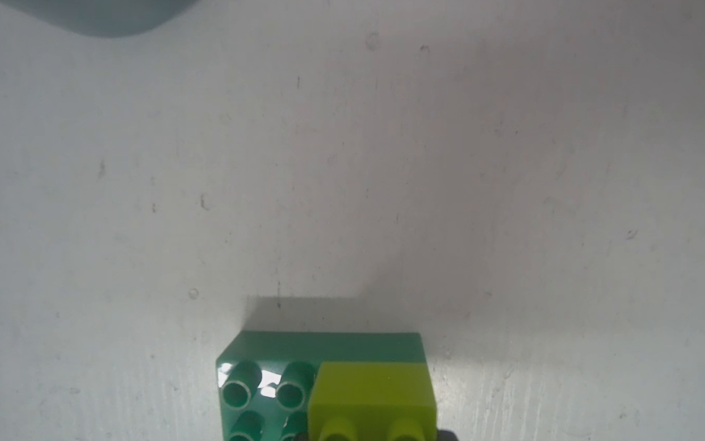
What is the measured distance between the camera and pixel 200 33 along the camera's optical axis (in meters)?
0.098

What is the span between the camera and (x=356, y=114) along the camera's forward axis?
101 mm

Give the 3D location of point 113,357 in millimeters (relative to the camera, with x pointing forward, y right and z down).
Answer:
(113, -80, 43)

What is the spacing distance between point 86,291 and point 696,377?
0.200 metres

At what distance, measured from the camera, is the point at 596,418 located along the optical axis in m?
0.118

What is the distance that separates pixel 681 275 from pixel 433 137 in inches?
3.43

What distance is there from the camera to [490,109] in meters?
0.101

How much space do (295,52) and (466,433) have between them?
4.91 inches

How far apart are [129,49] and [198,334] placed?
0.081m

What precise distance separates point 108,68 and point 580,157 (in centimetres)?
13.5

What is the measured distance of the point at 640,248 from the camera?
10.8 centimetres

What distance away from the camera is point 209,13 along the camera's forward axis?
9.7 centimetres

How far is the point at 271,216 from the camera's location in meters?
0.106

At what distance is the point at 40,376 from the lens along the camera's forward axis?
0.114m

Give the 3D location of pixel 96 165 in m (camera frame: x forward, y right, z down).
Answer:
(0.103, -0.076, -0.015)

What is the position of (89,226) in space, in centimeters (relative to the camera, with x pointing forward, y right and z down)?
(10.6, -8.1, 0.2)

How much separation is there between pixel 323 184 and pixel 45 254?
0.296 feet

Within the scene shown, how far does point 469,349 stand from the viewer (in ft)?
0.368
